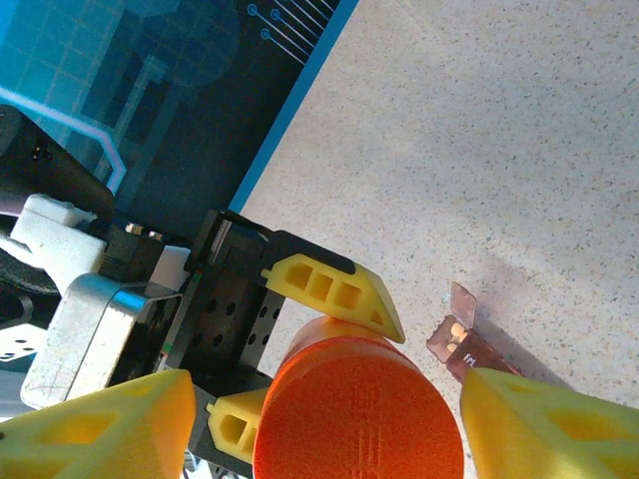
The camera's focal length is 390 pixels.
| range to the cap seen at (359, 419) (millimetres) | 91 |
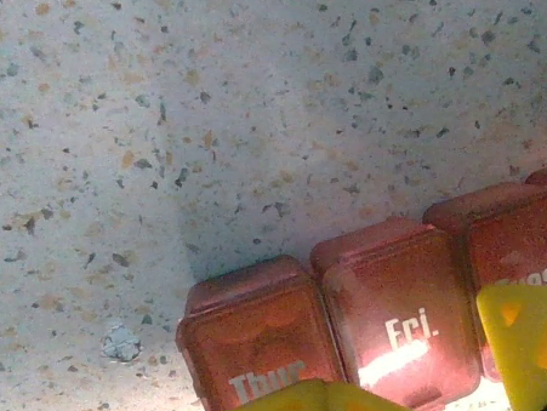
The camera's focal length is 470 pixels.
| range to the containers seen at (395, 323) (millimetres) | 91 |
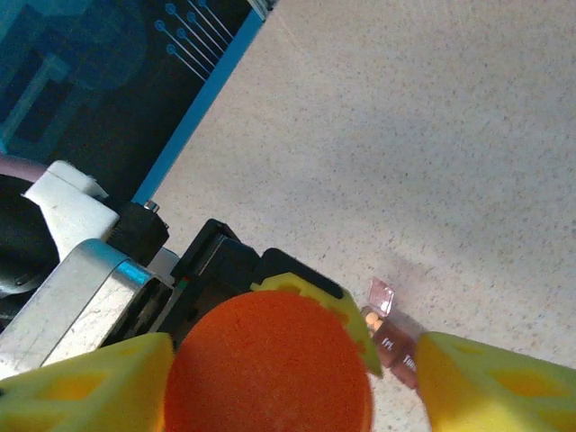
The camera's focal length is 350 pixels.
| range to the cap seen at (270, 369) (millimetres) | 83 |
